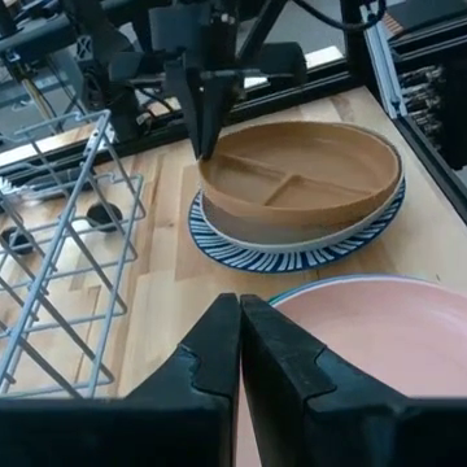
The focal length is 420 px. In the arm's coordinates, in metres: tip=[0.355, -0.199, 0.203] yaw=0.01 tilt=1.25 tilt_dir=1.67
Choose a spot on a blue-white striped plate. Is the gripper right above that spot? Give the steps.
Blue-white striped plate: pixel (228, 247)
Spot straight below the gripper: below the picture
Error right in the picture ~ -0.031 m
Error up in the picture ~ 0.225 m
Picture right, in the arm's axes = (cos(yaw), sin(yaw)) = (cos(0.01), sin(0.01)) = (1.000, 0.010)
Picture up, in the arm's axes = (-sin(yaw), cos(yaw)) = (-0.010, 1.000)
Move = error right * picture right + error up * picture up = -0.031 * (1.000, 0.010) + 0.225 * (-0.010, 1.000) = (-0.033, 0.225) m
New position = tip + move = (0.355, -0.199) + (-0.033, 0.225) = (0.322, 0.026) m
Distance to move = sqrt((-0.033)**2 + 0.225**2) = 0.227 m
Lined up (within 0.02 m)? 0.227 >= 0.02, so no
